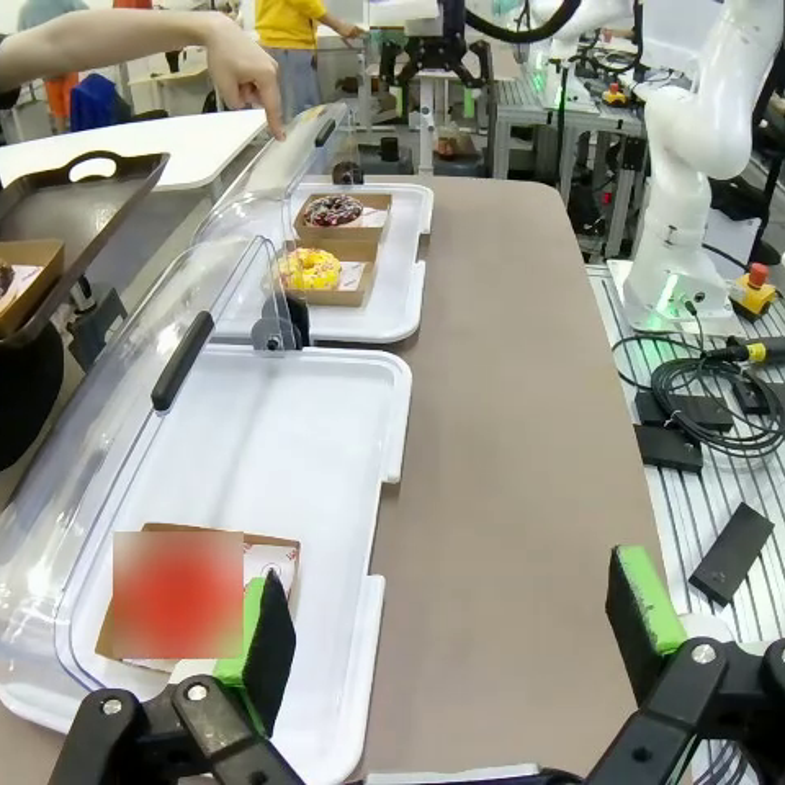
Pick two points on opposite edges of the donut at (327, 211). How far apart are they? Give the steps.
Real size ≈ 8.8 cm
Opposite edges: (306, 210), (362, 210)
Size in the image = 362 - 306 = 56 px
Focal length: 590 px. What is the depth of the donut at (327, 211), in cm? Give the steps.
Depth = focal length * real size / size in the image = 590 * 8.8 / 56 = 92.7 cm
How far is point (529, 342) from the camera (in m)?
0.712
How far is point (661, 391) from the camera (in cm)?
83.1
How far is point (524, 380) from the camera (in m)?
0.662
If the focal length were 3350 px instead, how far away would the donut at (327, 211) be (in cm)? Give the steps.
Depth = focal length * real size / size in the image = 3350 * 8.8 / 56 = 526.4 cm
